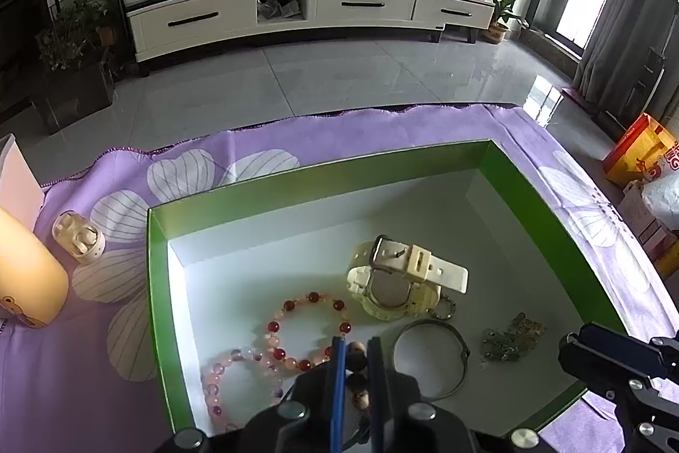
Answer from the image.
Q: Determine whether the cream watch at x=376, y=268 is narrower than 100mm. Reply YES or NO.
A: YES
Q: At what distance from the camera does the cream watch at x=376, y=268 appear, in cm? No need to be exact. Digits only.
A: 20
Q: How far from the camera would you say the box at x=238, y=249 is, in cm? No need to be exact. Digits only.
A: 25
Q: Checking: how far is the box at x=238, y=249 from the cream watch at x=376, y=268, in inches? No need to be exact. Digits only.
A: 5
